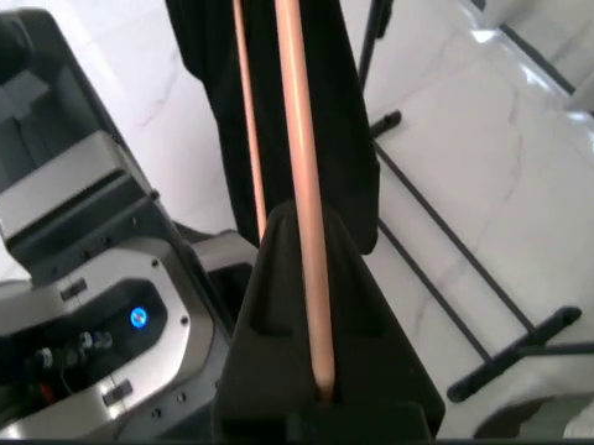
Is the surface at (423, 101) or the surface at (131, 393) the nearer one?
The surface at (131, 393)
which one closer to camera, the surface at (178, 88) or the surface at (131, 220)?
The surface at (131, 220)
Estimate, in the real 3D scene, the distance from the surface at (178, 88) to the surface at (170, 167).
0.31 meters
Looking at this photo, what's the depth of the surface at (170, 167)?
1.28 meters
How far off is the surface at (423, 101) from the surface at (131, 393)?
1.31 meters
What distance is the surface at (582, 250) from the camera at?
1.21 meters
I'd like the distance from the camera to the surface at (412, 187).
1.27 meters
how far away is the surface at (412, 187) from the surface at (582, 250)
0.51 meters
